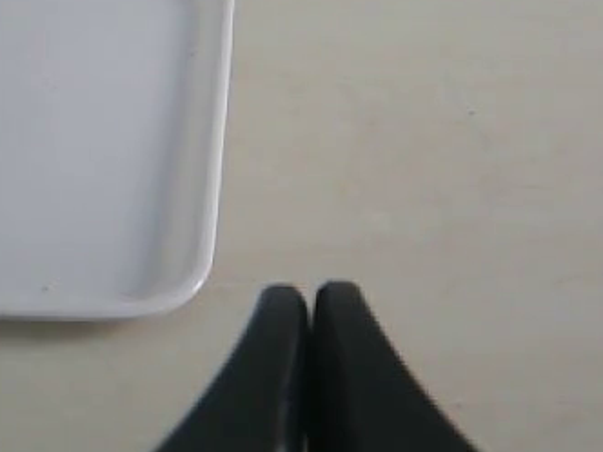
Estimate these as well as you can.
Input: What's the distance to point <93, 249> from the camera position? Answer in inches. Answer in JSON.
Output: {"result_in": 14.5}
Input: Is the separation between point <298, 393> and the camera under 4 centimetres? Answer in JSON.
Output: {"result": false}
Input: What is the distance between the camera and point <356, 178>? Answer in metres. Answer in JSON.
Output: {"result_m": 0.414}
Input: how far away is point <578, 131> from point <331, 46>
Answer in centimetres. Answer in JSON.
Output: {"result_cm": 14.2}
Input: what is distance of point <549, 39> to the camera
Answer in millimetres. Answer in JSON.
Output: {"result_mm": 523}
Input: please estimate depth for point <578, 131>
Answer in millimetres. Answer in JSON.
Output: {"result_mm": 456}
